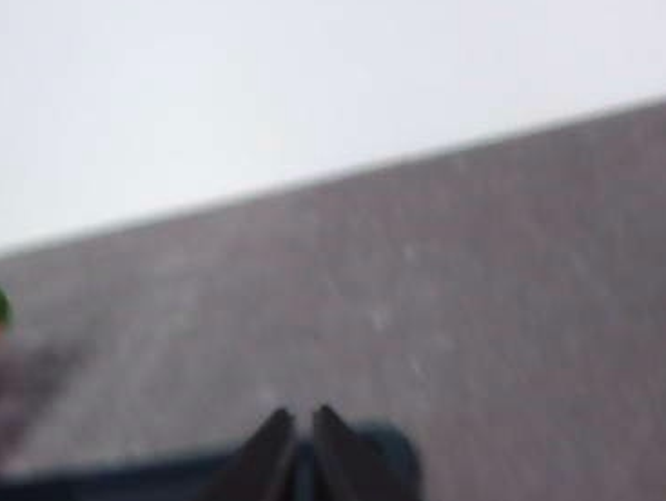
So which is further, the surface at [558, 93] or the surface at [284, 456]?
The surface at [558, 93]

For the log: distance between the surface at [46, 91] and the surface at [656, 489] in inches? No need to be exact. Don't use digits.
Twenty-six inches

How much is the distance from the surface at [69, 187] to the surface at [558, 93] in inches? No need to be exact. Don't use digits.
Nineteen inches

